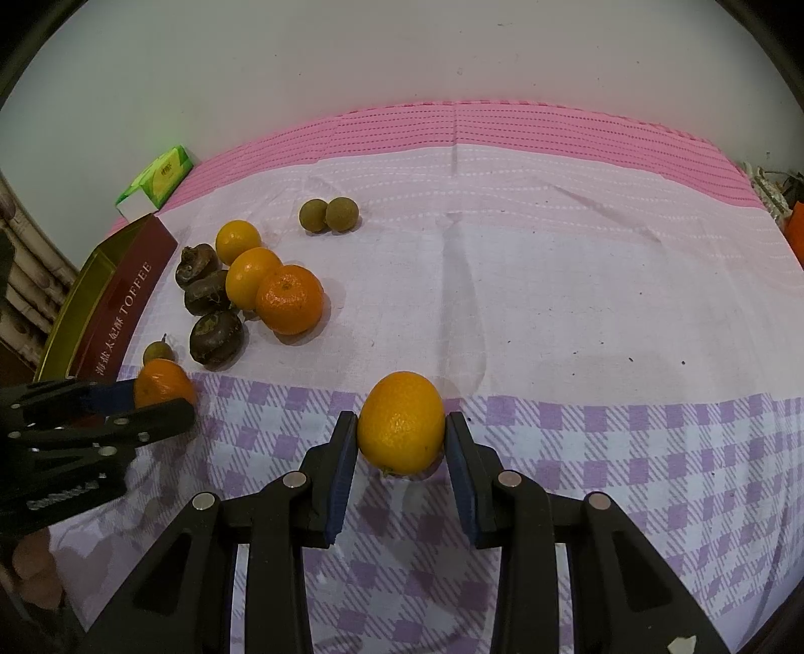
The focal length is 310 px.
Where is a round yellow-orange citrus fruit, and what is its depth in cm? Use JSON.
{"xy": [400, 425], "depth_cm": 10.3}
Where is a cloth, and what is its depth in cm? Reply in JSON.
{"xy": [593, 287], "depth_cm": 15.3}
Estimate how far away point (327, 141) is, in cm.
31.0
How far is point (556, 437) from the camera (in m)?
0.119
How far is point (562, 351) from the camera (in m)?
0.138
